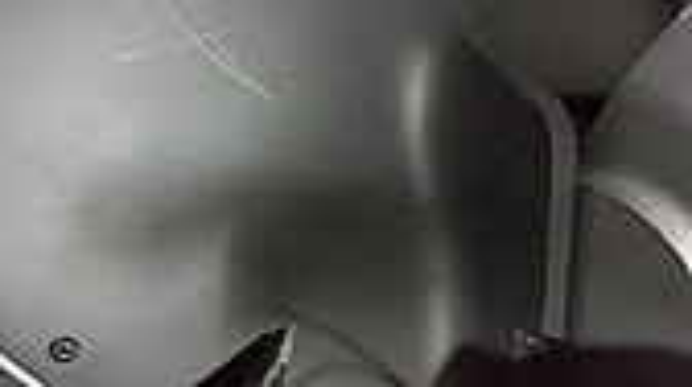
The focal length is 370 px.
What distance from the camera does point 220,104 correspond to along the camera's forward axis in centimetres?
13.8

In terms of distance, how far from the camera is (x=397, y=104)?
0.156 metres

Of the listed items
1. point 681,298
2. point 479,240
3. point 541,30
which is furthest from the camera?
point 541,30

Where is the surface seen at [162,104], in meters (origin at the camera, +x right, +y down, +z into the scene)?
(-0.064, -0.036, 0.132)

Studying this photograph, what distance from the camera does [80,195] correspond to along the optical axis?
0.415 ft

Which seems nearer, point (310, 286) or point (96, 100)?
point (96, 100)

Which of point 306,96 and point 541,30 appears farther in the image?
point 541,30

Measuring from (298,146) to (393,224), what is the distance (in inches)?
2.07

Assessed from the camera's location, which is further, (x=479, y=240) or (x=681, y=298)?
(x=479, y=240)

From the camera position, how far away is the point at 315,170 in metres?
0.151

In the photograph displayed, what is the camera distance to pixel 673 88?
11.5 cm

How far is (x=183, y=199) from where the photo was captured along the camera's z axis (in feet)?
0.450

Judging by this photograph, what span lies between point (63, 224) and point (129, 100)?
4.8 centimetres

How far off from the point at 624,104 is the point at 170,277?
17.3 centimetres

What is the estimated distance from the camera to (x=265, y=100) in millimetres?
143

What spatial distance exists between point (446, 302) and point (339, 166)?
0.254ft

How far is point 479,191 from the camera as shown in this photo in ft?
0.496

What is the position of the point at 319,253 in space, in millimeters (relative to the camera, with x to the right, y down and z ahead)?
(-9, 21, 155)

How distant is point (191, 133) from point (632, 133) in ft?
0.508

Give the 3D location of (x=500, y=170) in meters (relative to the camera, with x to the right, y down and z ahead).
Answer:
(0.062, -0.013, 0.143)

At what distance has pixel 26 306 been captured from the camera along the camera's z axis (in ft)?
0.408

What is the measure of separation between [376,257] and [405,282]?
18mm

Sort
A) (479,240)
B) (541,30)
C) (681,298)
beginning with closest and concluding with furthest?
1. (681,298)
2. (479,240)
3. (541,30)
